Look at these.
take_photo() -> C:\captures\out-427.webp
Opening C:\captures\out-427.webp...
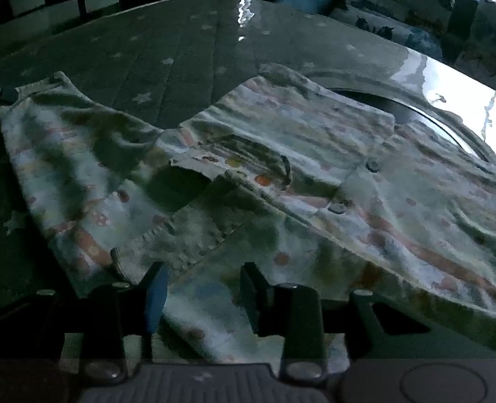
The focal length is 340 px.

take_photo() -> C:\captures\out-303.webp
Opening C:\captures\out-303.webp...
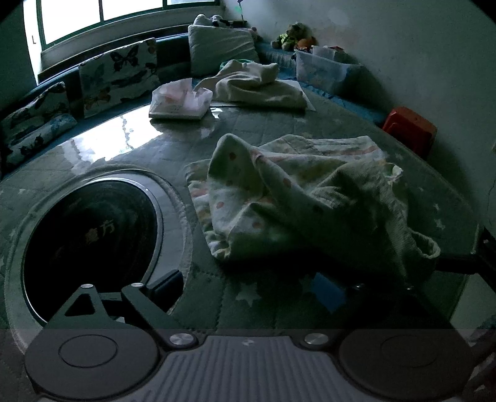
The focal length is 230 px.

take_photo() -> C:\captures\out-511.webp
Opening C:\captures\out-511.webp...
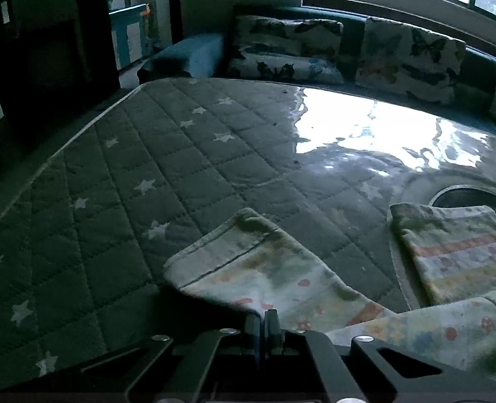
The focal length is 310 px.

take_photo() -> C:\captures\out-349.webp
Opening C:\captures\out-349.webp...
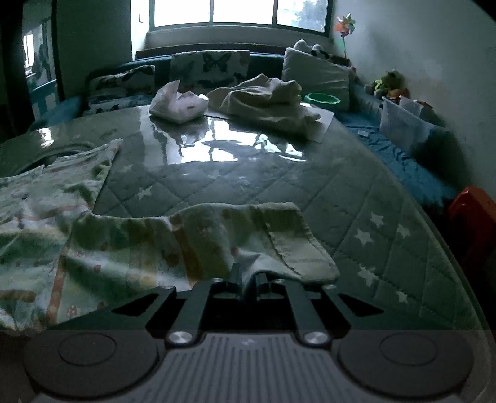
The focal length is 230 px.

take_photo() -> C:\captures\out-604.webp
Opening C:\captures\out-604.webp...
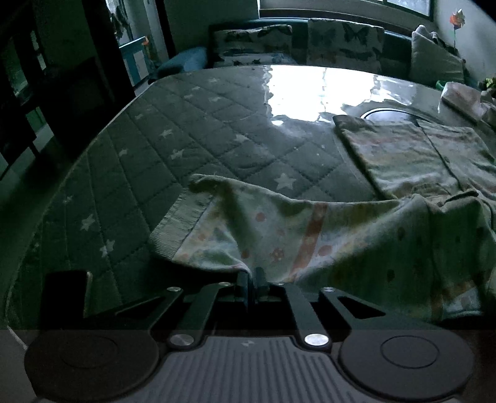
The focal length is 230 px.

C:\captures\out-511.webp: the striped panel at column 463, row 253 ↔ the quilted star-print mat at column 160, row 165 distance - 33.8 centimeters
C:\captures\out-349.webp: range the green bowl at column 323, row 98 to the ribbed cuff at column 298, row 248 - 165.3 centimeters
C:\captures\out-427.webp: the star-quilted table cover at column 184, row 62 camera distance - 41.5 centimeters
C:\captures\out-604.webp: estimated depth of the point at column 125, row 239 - 21.3 centimeters
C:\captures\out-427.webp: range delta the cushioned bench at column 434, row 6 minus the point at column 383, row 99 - 95.8 centimeters
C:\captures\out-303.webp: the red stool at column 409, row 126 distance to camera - 95.2 centimeters
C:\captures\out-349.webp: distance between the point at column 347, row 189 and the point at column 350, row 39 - 237.3 centimeters
